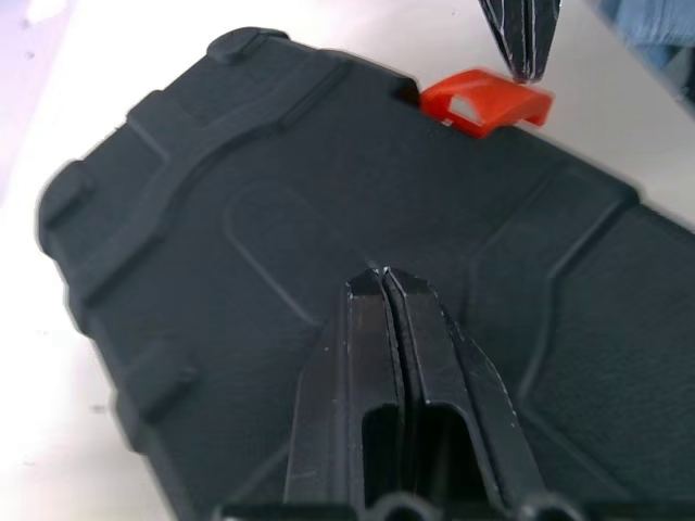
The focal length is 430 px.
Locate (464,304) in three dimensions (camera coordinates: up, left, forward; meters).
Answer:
(-0.010, -0.027, 0.100)

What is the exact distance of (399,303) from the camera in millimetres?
79

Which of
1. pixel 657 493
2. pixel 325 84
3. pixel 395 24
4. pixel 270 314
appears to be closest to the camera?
pixel 657 493

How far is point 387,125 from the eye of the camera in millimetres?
132

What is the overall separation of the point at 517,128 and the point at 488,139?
1.0 centimetres

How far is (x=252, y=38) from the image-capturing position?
171 mm

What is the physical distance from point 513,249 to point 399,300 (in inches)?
1.60

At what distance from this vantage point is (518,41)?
0.132 m

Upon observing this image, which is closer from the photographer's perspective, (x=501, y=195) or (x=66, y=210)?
(x=501, y=195)

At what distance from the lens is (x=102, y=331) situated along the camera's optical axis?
4.83 inches

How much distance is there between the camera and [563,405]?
0.283 ft

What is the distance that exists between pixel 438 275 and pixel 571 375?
0.118 ft

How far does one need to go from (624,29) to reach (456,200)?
0.526ft

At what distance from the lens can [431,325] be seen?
72mm

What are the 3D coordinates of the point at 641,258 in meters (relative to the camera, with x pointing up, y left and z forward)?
(0.001, -0.063, 0.093)

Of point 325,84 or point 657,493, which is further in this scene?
point 325,84

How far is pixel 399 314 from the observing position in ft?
0.248

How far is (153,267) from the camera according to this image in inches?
5.03

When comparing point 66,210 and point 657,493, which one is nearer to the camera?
point 657,493

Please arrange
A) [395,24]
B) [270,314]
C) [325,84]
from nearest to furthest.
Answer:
[270,314], [325,84], [395,24]

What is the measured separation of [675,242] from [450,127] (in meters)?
0.063

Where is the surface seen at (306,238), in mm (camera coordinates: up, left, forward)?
(7, 12, 119)

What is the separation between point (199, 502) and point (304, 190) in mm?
84
